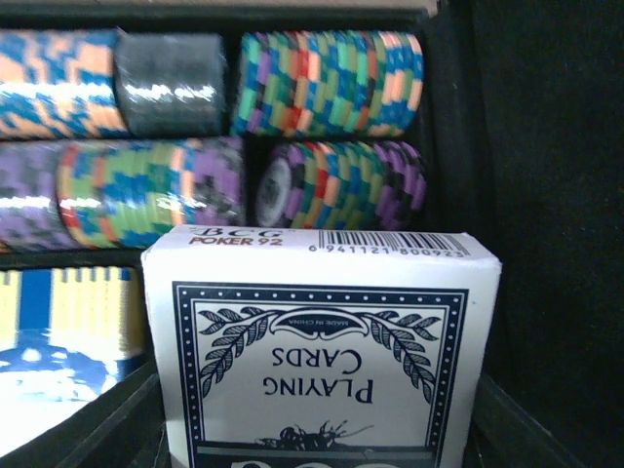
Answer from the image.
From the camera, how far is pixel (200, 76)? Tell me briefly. That's 135 mm.
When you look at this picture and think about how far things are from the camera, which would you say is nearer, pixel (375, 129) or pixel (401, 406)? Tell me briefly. Should be pixel (401, 406).
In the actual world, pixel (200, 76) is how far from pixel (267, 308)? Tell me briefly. They're about 101 mm apart.
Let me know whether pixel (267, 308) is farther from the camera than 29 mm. Yes
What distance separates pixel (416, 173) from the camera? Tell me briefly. The depth is 134 mm.
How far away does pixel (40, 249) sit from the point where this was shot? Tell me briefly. I'd estimate 135 mm.
